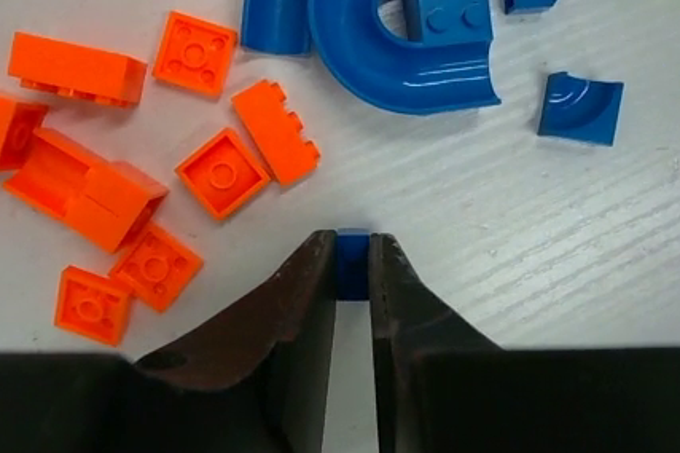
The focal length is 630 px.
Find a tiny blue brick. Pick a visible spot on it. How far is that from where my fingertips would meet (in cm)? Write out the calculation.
Where the fingertips would meet: at (361, 246), depth ≈ 14.9 cm
Tiny blue brick: at (352, 251), depth ≈ 14.8 cm
Forward = object depth - fingertip depth = 14.8 - 14.9 = -0.1 cm
Right of the fingertips ≈ -0.2 cm
Down from the fingertips ≈ 0.1 cm
Straight-line distance = √(forward² + right² + down²) = √((-0.1)² + (-0.2)² + 0.1²) = 0.2 cm
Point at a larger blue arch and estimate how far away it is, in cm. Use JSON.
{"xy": [406, 26], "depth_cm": 14.7}
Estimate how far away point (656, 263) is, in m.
0.162
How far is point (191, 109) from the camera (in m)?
0.148
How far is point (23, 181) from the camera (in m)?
0.139
